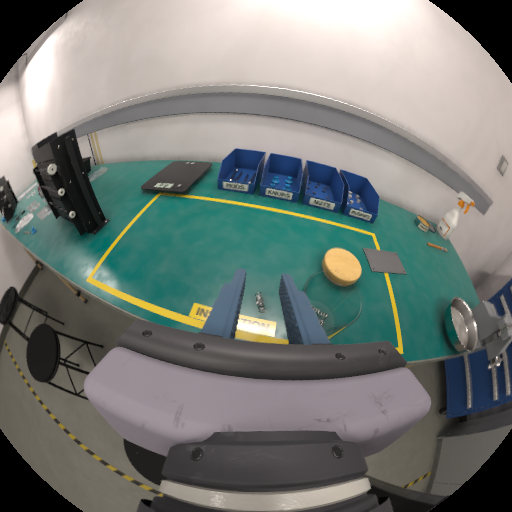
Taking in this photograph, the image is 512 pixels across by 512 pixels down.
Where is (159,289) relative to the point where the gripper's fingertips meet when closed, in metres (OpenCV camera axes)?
(-0.170, 0.028, 0.074)

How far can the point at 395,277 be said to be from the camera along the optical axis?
34.3cm

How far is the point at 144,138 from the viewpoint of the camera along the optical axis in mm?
587

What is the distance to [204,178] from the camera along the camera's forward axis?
0.540 meters

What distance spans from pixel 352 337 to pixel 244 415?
0.281 m

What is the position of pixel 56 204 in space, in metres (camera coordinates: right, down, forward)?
(-0.633, -0.163, 0.326)

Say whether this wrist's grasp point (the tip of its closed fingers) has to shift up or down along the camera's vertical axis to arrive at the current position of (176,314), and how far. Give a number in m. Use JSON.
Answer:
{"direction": "down", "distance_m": 0.061}

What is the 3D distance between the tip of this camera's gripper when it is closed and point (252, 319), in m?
0.090

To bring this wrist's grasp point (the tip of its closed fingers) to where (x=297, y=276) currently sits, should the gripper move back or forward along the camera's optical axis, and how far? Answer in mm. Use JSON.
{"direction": "forward", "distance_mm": 119}

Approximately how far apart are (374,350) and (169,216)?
0.449 meters

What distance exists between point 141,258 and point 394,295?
1.713 ft

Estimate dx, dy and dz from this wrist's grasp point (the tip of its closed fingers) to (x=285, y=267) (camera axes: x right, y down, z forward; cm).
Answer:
(4.6, -0.7, 13.0)

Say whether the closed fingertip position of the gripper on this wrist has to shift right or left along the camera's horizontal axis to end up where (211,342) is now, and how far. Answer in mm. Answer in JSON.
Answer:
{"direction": "left", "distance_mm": 26}

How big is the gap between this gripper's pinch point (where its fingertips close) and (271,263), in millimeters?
135

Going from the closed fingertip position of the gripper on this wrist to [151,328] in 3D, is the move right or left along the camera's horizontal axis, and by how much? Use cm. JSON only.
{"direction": "left", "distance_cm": 5.4}

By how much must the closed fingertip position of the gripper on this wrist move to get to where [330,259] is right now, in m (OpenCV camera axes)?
(0.130, -0.022, 0.119)

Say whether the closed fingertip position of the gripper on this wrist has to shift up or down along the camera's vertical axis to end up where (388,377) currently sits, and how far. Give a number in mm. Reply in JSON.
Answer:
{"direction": "down", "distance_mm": 19}

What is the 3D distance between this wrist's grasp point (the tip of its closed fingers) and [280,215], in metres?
0.270

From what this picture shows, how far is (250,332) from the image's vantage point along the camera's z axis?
25.2 cm

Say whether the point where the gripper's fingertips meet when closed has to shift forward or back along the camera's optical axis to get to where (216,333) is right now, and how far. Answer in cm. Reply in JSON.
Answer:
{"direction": "back", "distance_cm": 11.6}
